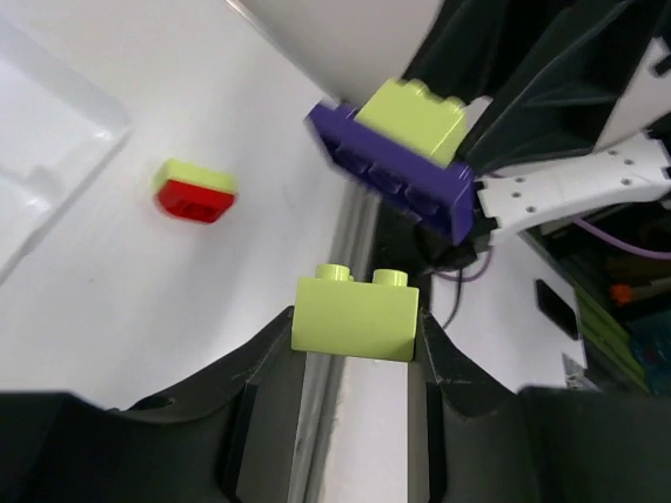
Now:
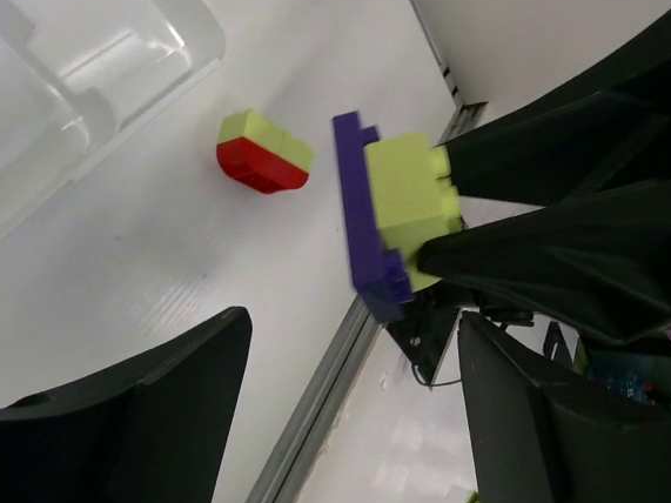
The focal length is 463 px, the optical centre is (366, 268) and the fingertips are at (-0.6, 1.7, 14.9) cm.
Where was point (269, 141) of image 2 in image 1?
[191, 177]
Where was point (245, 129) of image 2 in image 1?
[169, 173]
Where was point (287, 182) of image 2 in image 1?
[218, 204]
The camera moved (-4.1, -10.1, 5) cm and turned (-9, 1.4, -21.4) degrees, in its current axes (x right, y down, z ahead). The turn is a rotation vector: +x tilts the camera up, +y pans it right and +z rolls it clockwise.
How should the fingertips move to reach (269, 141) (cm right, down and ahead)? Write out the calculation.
Match in image 1: (191, 177)
Lens distortion: small
Without the rotation = (191, 177) rotated by (9, -1.4, 21.4) degrees = (230, 34)
Disparity in y = 34 - 141 = -107 px
Pixels from centre = 34 - 268 = -234 px
Depth = (focal length * move down - pixels from centre * move ahead) / disparity = (463 * (-10.1) - (-234) * 5) / (-107) = (-4676.3 - (-1170)) / (-107) = -3506.3 / (-107) = 32.8 cm
Right of the camera = (x - centre x) * depth / focal length = (269 - 366) * 32.8 / 463 = -6.9 cm
Down from the camera = (y - centre y) * depth / focal length = (141 - 268) * 32.8 / 463 = -9.0 cm
From the fingertips = (right, down, depth) - fingertips = (-6.9, -9.0, 32.8) - (-0.6, 1.7, 14.9) = (-6.3, -10.7, 17.9) cm
Between the fingers? no
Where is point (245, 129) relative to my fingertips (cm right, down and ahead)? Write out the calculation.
Match in image 1: (169, 173)
Lens distortion: small
Without the rotation = (169, 173) rotated by (9, -1.4, 21.4) degrees = (209, 20)
Disparity in y = 20 - 129 = -109 px
Pixels from centre = 20 - 268 = -248 px
Depth = (focal length * move down - pixels from centre * move ahead) / disparity = (463 * (-10.1) - (-248) * 5) / (-109) = (-4676.3 - (-1240)) / (-109) = -3436.3 / (-109) = 31.5 cm
Right of the camera = (x - centre x) * depth / focal length = (245 - 366) * 31.5 / 463 = -8.2 cm
Down from the camera = (y - centre y) * depth / focal length = (129 - 268) * 31.5 / 463 = -9.5 cm
From the fingertips = (right, down, depth) - fingertips = (-8.2, -9.5, 31.5) - (-0.6, 1.7, 14.9) = (-7.6, -11.2, 16.6) cm
Between the fingers? no
